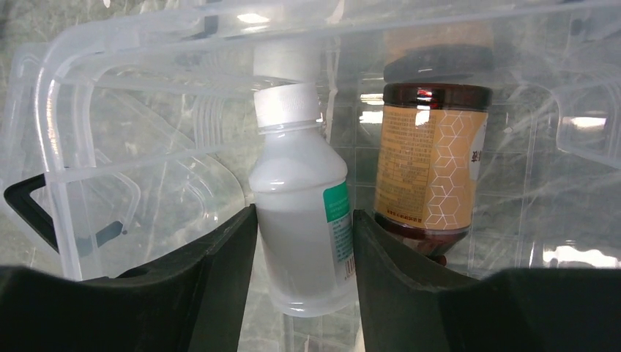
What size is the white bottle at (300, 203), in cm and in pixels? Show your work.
Actual size ~ 9.9 cm
Edges: (290, 85), (310, 316)
Size in the image = sqrt((310 - 290)**2 + (316 - 85)**2) = 232 px
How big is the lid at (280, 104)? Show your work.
Actual size ~ 2.6 cm
Edges: (256, 108), (317, 100)
Size in the image = sqrt((317 - 256)**2 + (108 - 100)**2) = 62 px
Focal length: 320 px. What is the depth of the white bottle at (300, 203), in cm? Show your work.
Distance = focal length * actual size / size in the image = 320 * 9.9 / 232 = 13.7 cm
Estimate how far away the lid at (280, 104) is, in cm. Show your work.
Distance = focal length * actual size / size in the image = 320 * 2.6 / 62 = 13.4 cm
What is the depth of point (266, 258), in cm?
14.5
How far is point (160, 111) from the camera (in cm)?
22.9
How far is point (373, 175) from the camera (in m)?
0.18
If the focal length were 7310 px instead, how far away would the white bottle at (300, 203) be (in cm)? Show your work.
Distance = focal length * actual size / size in the image = 7310 * 9.9 / 232 = 311.9 cm
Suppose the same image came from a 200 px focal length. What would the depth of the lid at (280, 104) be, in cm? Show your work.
Distance = focal length * actual size / size in the image = 200 * 2.6 / 62 = 8.4 cm
